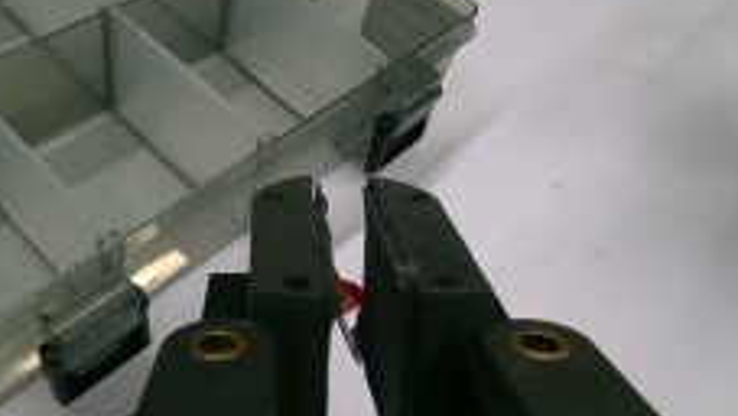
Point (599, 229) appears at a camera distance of 24.9 cm.
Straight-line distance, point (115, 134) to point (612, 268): 16.7 cm.
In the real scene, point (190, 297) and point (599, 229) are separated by 14.1 cm, point to point.
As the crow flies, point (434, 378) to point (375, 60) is 14.0 cm.
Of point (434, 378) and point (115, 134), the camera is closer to point (434, 378).
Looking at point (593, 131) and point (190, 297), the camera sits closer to point (190, 297).
